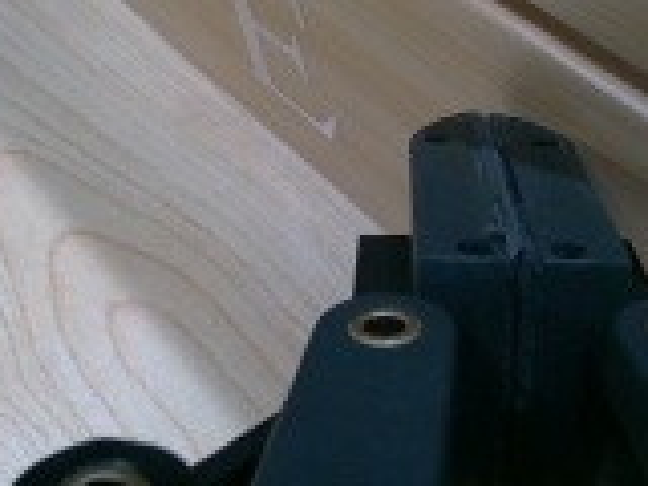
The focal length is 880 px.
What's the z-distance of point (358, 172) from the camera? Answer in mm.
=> 158 mm
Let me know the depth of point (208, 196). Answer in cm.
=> 17.8 cm
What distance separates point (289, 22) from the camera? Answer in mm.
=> 140 mm
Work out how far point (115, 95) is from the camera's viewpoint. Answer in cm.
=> 19.8 cm
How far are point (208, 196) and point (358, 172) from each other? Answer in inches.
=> 1.4 in
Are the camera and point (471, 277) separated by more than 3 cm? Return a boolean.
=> True
